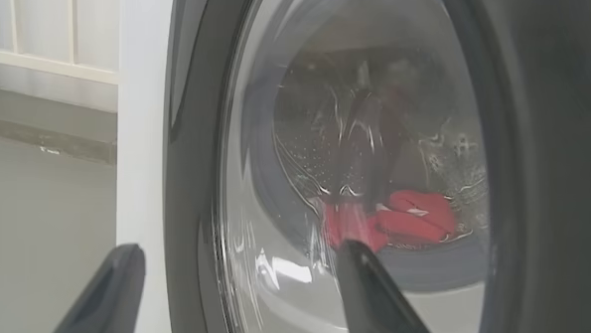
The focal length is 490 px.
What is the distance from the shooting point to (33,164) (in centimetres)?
127.3

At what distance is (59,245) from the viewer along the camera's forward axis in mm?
963

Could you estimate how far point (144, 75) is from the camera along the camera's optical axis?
45.8 centimetres

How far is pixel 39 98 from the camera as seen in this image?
1.414 m

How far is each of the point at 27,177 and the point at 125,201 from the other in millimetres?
858

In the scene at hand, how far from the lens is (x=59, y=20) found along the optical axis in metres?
1.301

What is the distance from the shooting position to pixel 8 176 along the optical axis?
46.84 inches

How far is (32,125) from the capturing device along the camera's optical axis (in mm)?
1275

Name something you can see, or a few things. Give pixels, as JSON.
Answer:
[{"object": "clothes", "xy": [398, 221]}]

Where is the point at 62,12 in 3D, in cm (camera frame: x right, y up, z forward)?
(-63.7, 42.3, 129.4)

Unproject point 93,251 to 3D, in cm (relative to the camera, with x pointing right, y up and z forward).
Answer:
(-42.0, -17.8, 96.2)

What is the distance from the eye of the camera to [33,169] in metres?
1.242
